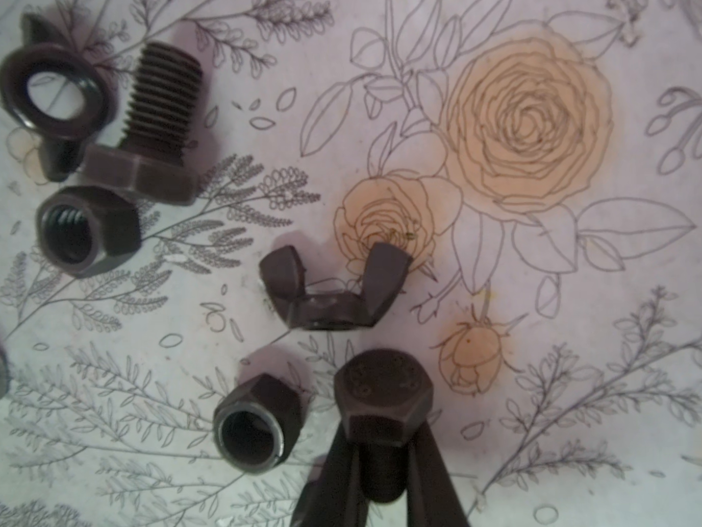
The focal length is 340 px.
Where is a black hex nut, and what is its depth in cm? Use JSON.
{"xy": [256, 418], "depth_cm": 9.5}
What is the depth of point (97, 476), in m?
0.116
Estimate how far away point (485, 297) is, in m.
0.090
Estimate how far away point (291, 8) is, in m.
0.086
